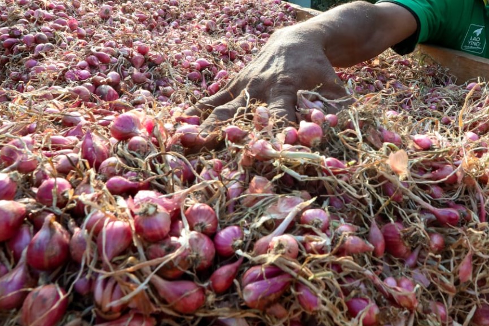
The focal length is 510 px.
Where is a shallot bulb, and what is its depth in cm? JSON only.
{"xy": [48, 247], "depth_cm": 34.8}
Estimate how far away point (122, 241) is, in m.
0.35
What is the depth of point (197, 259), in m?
0.36
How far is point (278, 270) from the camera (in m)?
0.36
